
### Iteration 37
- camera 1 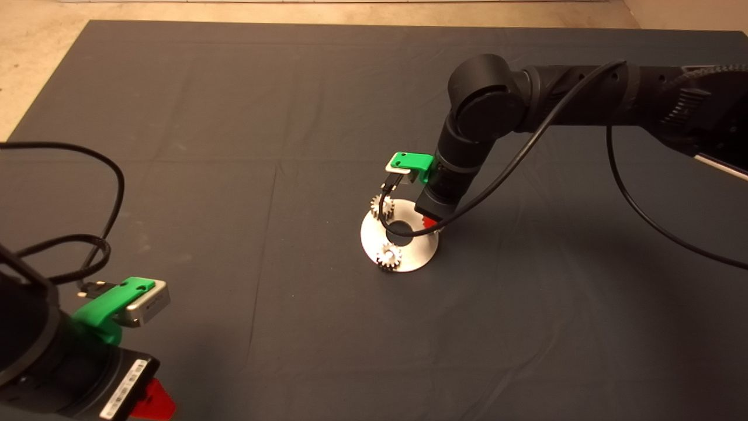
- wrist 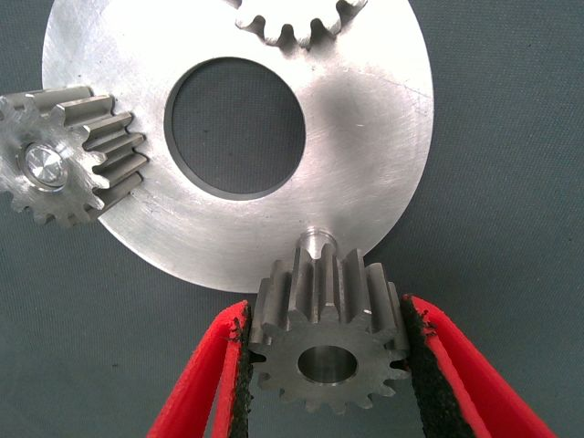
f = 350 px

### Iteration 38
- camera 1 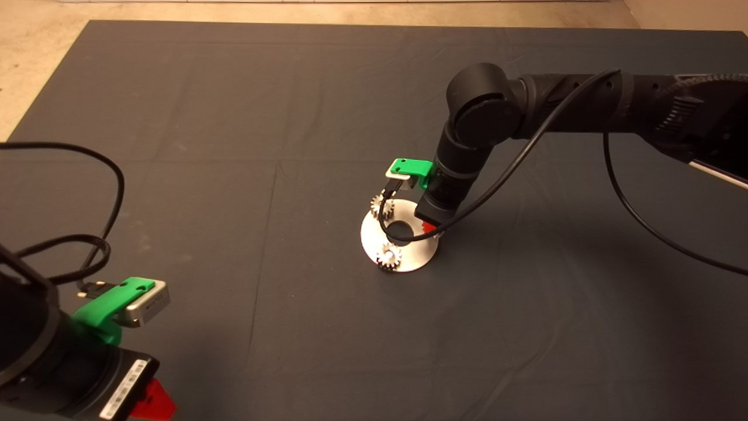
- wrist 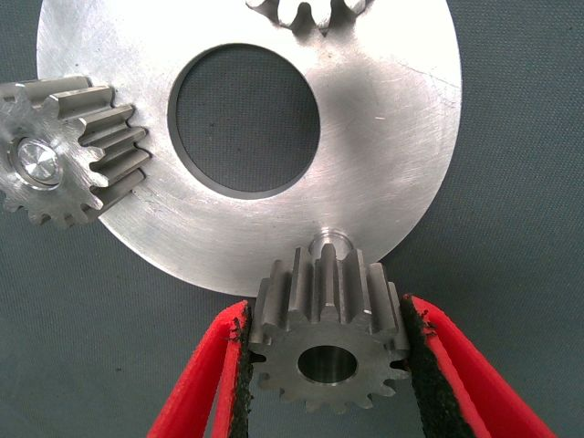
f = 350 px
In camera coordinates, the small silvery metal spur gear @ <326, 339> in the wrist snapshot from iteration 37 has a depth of 8.3 centimeters.
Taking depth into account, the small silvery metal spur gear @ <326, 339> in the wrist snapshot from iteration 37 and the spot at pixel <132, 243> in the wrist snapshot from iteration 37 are 9.3 centimeters apart.
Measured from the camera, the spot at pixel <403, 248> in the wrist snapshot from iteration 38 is 12.9 centimeters away.
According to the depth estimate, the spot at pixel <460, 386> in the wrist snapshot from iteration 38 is 6.5 centimeters from the camera.
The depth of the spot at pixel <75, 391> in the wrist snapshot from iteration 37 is 19.1 centimeters.
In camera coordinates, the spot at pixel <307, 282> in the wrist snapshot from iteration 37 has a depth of 8.9 centimeters.
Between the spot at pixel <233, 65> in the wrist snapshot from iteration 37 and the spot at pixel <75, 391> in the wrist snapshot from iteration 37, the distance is 19.1 centimeters.
